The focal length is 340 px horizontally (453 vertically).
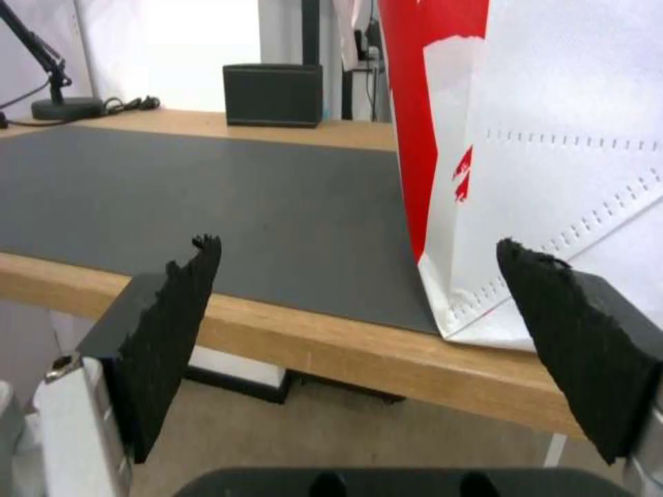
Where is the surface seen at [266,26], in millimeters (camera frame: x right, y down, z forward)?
(-175, -441, 877)

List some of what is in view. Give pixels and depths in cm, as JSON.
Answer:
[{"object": "takeout bag", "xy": [552, 139], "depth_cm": 16.6}]

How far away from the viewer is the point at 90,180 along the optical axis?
0.461 m

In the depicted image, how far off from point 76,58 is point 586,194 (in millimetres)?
1221

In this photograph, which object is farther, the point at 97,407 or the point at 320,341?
the point at 320,341

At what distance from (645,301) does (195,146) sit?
61.7 cm

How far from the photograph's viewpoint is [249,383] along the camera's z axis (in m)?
1.255

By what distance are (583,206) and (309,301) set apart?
0.552 ft

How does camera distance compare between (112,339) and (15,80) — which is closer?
(112,339)

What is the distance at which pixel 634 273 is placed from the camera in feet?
0.556

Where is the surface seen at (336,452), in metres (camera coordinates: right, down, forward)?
(0.011, 0.504, 1.116)

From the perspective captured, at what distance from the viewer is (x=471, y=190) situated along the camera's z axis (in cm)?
18.4

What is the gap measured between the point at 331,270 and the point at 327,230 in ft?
0.217

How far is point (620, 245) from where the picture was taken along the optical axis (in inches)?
6.60

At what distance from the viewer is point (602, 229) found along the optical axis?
0.168 metres

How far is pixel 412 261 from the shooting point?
286 millimetres

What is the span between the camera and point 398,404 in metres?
1.258

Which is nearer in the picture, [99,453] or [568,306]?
[99,453]
